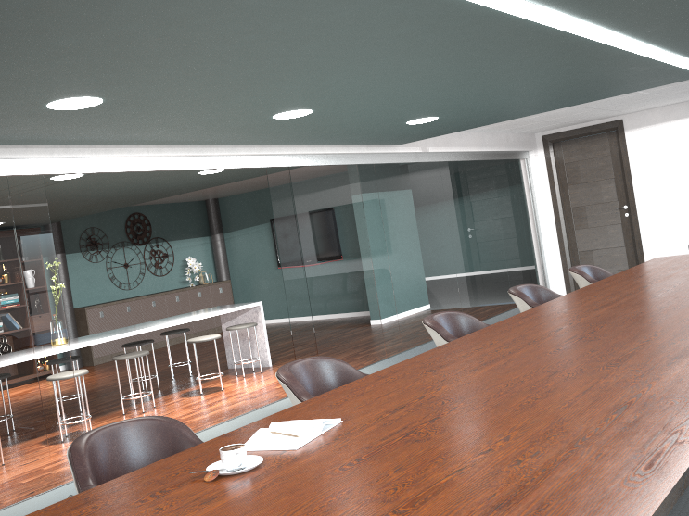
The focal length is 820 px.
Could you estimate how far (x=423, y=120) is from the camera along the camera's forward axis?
6202 mm

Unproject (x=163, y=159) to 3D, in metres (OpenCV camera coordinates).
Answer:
(-1.23, -0.67, 5.53)

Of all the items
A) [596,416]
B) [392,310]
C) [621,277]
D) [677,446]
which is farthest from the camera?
[392,310]

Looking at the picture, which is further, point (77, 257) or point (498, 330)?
point (77, 257)

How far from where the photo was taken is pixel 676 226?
987 centimetres

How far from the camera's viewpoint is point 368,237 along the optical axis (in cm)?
748

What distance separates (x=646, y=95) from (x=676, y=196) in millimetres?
1895

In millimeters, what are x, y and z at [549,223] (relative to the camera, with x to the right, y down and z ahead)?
(2664, -448, 10752)

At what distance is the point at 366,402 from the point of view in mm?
2672

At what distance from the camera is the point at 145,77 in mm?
3397

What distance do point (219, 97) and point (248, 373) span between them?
15.8 feet

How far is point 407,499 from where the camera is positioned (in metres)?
1.67

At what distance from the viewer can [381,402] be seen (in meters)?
2.64

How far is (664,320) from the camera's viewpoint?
3.39 meters

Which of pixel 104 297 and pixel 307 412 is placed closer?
pixel 307 412

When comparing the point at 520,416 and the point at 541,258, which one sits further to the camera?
the point at 541,258

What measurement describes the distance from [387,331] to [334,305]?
819 millimetres

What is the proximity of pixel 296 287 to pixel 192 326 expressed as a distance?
6.75m

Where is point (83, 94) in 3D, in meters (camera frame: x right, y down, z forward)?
(-1.14, -0.71, 3.55)

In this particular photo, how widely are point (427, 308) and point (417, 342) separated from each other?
0.39 metres

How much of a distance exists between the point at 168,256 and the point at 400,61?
9.87 m

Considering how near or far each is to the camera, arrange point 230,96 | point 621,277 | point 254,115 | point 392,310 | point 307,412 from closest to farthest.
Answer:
1. point 307,412
2. point 230,96
3. point 254,115
4. point 621,277
5. point 392,310

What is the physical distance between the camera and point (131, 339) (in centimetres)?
1197
